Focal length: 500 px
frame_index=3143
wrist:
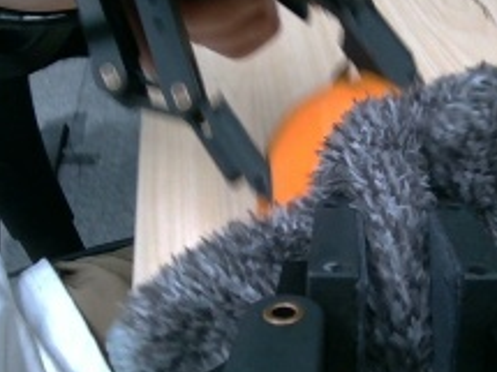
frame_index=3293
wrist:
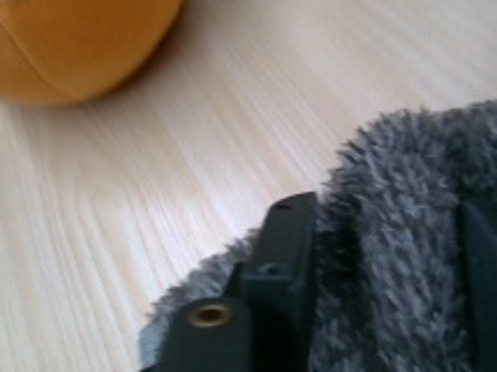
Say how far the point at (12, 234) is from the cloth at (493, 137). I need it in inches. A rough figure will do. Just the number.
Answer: 7
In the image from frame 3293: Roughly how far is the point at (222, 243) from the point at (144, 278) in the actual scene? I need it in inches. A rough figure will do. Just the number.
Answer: 1
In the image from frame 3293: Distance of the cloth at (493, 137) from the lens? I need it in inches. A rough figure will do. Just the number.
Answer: 4
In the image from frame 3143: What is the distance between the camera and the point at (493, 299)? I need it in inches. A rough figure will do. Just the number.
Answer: 3
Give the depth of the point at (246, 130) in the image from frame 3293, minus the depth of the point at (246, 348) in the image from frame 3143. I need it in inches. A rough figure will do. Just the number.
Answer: 5
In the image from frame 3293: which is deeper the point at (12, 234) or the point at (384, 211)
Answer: point at (12, 234)
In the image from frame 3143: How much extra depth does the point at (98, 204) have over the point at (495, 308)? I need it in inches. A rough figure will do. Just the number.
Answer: 50
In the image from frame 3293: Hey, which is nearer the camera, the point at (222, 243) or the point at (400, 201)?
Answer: point at (400, 201)
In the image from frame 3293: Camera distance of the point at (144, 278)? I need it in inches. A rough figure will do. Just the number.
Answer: 7
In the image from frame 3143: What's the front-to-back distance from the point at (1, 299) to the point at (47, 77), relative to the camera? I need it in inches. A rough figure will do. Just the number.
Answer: 57
